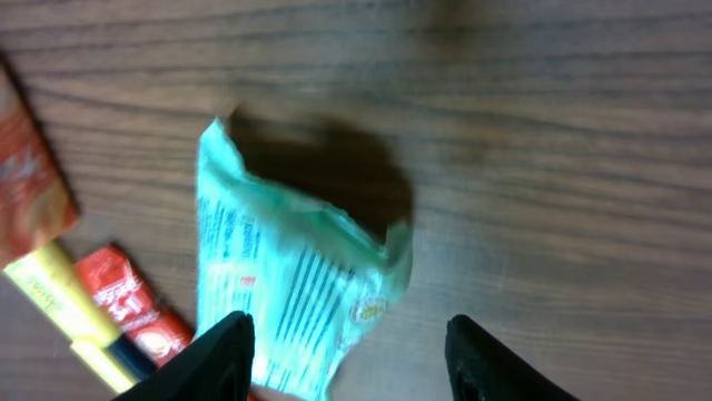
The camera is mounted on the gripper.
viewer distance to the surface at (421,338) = 15.9 cm
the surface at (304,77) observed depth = 11.2 cm
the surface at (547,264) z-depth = 13.0 cm
